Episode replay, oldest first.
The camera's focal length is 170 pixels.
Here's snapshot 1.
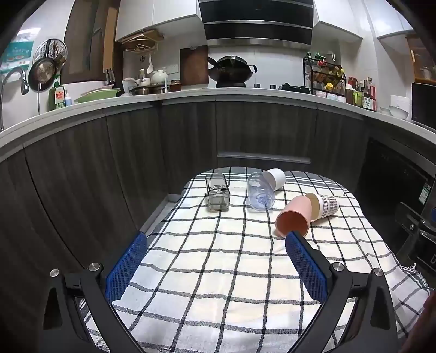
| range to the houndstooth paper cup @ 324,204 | 13.3 in. |
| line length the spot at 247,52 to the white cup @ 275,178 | 50.8 in. |
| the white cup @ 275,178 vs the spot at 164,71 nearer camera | The white cup @ 275,178. |
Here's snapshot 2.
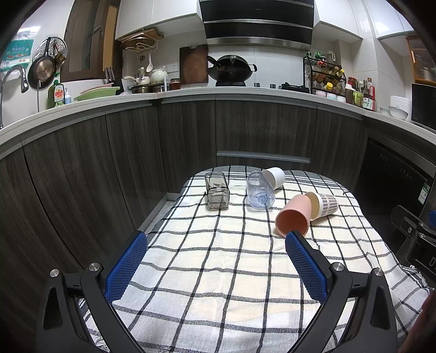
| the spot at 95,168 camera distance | 21.5 in. |
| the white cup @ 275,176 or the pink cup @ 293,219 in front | The pink cup. |
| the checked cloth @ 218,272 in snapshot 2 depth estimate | 10.3 in. |
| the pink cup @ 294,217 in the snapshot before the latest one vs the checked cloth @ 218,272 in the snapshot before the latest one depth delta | 2.2 in. |
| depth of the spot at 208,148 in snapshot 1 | 40.0 in. |
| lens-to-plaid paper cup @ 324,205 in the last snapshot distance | 13.3 in. |
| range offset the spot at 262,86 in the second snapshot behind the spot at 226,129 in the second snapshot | 11.5 in. |
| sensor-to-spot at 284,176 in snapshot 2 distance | 19.4 in. |
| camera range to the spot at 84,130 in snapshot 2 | 17.9 in. |
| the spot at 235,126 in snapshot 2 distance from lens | 36.2 in. |
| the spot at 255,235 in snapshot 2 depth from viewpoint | 13.4 in. |
